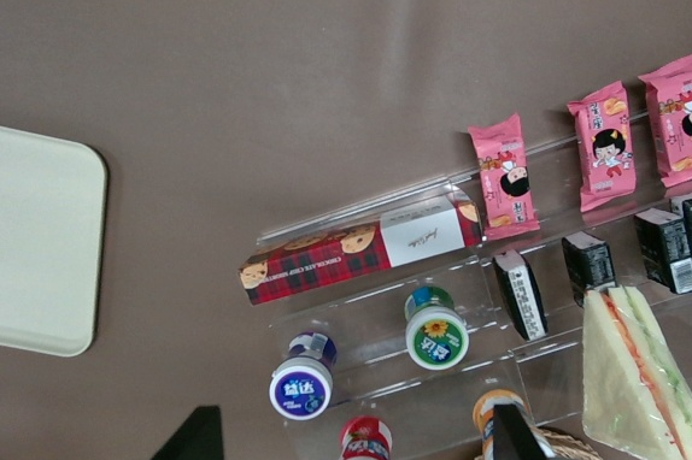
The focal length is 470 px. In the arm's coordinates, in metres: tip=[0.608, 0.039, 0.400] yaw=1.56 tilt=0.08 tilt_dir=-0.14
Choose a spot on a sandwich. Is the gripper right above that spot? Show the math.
Sandwich: at (641, 408)
Going straight down, the gripper lands at: (384, 243)
Error right in the image ≈ 0.196 m
Error up in the image ≈ -0.112 m
Image right, in the arm's axes = (cos(yaw), sin(yaw)) = (cos(1.56), sin(1.56)) = (0.011, 1.000)
Image up, in the arm's axes = (-sin(yaw), cos(yaw)) = (-1.000, 0.011)
Move = error right * image right + error up * image up = 0.196 * (0.011, 1.000) + (-0.112) * (-1.000, 0.011) = (0.114, 0.195) m
New position = tip + move = (0.608, 0.039) + (0.114, 0.195) = (0.722, 0.234) m
Distance to move = sqrt(0.114^2 + 0.195^2) = 0.226 m
Lined up (within 0.02 m)? 0.226 >= 0.02, so no
